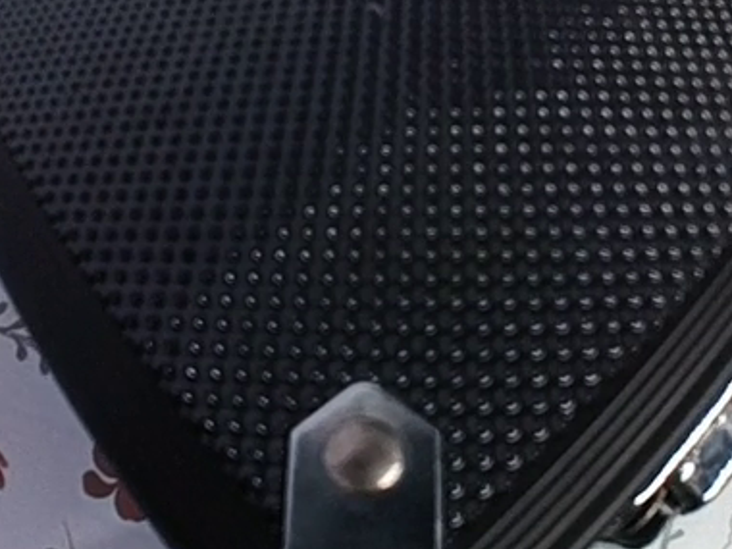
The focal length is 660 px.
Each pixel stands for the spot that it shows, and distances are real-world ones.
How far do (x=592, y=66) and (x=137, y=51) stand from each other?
0.050 metres

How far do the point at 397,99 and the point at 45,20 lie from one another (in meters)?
0.048

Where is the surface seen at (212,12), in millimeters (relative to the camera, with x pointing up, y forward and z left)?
(30, 70, 18)

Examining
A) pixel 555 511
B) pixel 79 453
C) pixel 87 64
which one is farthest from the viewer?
pixel 79 453

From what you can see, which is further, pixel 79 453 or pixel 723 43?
pixel 79 453

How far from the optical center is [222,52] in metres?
0.067

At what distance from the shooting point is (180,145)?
2.44 inches

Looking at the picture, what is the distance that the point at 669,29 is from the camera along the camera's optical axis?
0.063m

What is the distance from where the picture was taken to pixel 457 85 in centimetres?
6.2

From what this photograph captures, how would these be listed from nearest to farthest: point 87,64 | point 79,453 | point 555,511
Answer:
point 555,511 → point 87,64 → point 79,453

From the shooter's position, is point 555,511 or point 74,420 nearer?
point 555,511

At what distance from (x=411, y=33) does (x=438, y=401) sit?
39 millimetres

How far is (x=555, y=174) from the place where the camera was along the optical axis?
0.187ft

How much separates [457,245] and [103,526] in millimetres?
90

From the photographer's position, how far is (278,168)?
0.197 feet

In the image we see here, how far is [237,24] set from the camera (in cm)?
6.9

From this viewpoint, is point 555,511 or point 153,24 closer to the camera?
point 555,511

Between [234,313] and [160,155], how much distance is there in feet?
0.062

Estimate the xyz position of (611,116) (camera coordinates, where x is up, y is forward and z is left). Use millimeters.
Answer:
(15, 59, -24)

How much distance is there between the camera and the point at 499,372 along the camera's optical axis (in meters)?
0.050

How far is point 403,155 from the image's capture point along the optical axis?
5.9cm

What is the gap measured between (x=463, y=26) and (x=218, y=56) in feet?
0.087

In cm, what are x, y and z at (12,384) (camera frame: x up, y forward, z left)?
(-2.3, 12.1, 7.2)
